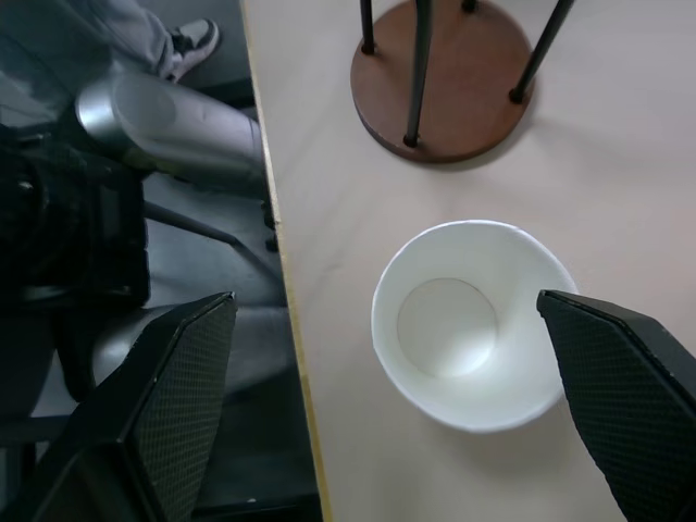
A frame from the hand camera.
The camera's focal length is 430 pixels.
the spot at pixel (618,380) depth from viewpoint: 7 centimetres
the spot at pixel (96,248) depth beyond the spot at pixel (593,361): 25 centimetres
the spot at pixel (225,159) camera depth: 45 centimetres
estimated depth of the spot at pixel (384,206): 25 centimetres
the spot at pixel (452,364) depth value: 22 centimetres
